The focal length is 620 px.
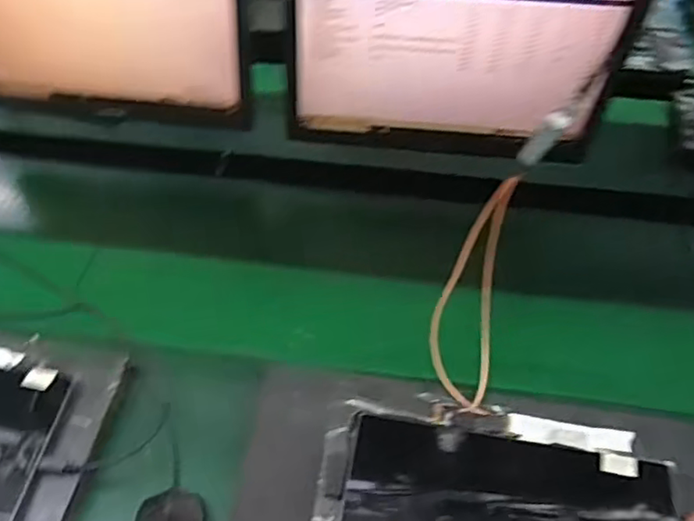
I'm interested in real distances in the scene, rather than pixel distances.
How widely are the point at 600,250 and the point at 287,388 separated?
0.645 metres

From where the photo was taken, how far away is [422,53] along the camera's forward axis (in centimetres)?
72.7

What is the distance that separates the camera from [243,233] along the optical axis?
83.9 cm

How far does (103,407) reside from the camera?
1.748 feet

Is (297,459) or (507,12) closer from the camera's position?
(297,459)

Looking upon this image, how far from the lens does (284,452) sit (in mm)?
507

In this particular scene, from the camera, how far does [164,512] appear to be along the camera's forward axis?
0.470 metres

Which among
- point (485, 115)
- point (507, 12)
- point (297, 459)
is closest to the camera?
point (297, 459)

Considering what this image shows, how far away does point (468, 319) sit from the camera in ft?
1.891

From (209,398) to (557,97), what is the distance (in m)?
0.518

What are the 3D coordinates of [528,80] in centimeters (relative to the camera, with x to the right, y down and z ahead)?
(19.6, -19.2, 74.4)

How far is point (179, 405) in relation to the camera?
569 mm

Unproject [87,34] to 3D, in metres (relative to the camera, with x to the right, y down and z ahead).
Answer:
(-0.309, -0.261, 0.751)

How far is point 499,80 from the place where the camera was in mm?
747

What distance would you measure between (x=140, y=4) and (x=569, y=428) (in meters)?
0.634

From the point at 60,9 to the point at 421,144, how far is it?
1.482ft

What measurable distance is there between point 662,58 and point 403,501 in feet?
2.636

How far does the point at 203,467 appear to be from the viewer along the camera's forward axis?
52.9 centimetres

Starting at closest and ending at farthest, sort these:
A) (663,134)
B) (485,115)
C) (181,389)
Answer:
(181,389), (485,115), (663,134)

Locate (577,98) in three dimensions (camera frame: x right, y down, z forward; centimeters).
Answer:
(14.0, -9.6, 41.7)

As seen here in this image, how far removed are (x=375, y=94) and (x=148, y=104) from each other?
29.0cm

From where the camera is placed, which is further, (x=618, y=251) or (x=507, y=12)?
(x=618, y=251)

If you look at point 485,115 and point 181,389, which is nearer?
point 181,389
